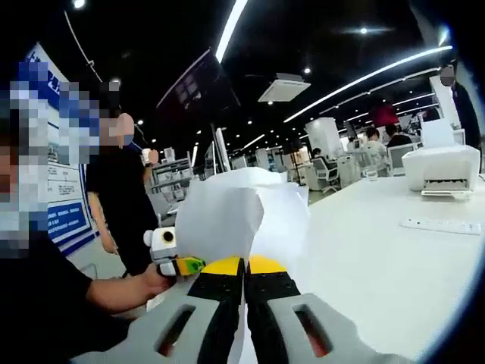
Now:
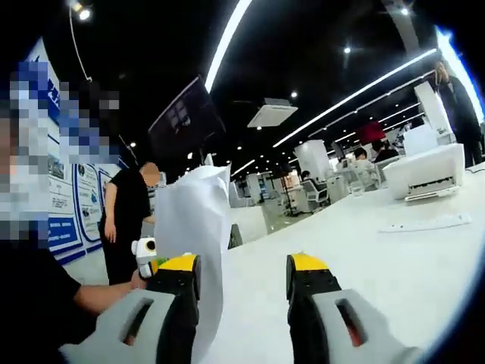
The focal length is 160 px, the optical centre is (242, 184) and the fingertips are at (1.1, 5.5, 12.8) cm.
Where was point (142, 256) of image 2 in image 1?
[159, 249]
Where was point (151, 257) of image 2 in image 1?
[170, 250]
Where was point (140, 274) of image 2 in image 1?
[159, 270]
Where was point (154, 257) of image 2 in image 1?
[173, 250]
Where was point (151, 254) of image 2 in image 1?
[169, 246]
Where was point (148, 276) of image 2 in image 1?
[171, 274]
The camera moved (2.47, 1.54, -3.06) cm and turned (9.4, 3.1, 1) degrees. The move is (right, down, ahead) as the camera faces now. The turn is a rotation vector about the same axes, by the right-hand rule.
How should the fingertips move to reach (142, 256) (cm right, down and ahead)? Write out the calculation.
Same point in image 1: (159, 249)
Lens distortion: too large to triangulate
Estimated depth ≈ 25.2 cm
Right of the camera ≈ -20.1 cm
Down from the camera ≈ 14.5 cm
From the fingertips = (right, down, depth) - fingertips = (-20.1, 14.5, 25.2) - (1.1, 5.5, 12.8) = (-21.2, 9.0, 12.4) cm
Is that point where the fingertips would close? no
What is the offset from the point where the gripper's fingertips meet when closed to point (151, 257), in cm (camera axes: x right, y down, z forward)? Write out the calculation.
Same point in image 1: (170, 250)
Lens distortion: too large to triangulate
Estimated depth ≈ 25.8 cm
Right of the camera ≈ -18.2 cm
Down from the camera ≈ 14.6 cm
From the fingertips = (right, down, depth) - fingertips = (-18.2, 14.6, 25.8) - (1.1, 5.5, 12.8) = (-19.3, 9.1, 13.0) cm
Is that point where the fingertips would close? no
